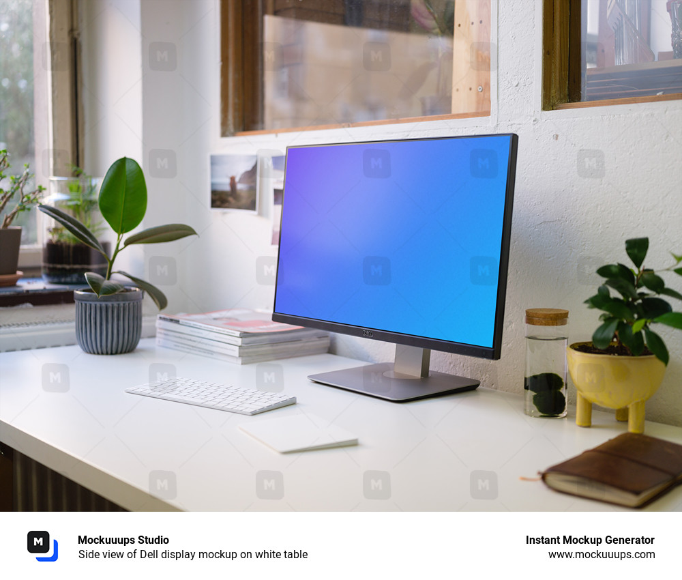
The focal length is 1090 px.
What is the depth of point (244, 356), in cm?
204.9
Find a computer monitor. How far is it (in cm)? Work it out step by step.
Location: (399, 252)
Edge pixels: (395, 400), (403, 140)
Apparent size = sqrt((403 - 395)^2 + (400 - 140)^2) = 260 px
Physical size ≈ 43.1 cm
Depth = focal length * physical size / apparent size = 1090 * 43.1 / 260 = 180.7 cm
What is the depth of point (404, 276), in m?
1.803
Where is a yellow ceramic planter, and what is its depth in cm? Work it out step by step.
Location: (614, 384)
Edge pixels: (571, 377), (655, 392)
Apparent size = sqrt((655 - 571)^2 + (392 - 377)^2) = 85 px
Physical size ≈ 12.3 cm
Depth = focal length * physical size / apparent size = 1090 * 12.3 / 85 = 157.7 cm
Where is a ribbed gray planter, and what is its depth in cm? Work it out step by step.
Location: (108, 321)
Edge pixels: (76, 327), (141, 314)
Apparent size = sqrt((141 - 76)^2 + (327 - 314)^2) = 66 px
Physical size ≈ 13.0 cm
Depth = focal length * physical size / apparent size = 1090 * 13.0 / 66 = 214.7 cm
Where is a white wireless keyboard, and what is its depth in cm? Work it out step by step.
Location: (214, 396)
Edge pixels: (125, 389), (292, 404)
Apparent size = sqrt((292 - 125)^2 + (404 - 389)^2) = 168 px
Physical size ≈ 27.1 cm
Depth = focal length * physical size / apparent size = 1090 * 27.1 / 168 = 175.8 cm
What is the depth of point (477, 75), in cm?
191.9
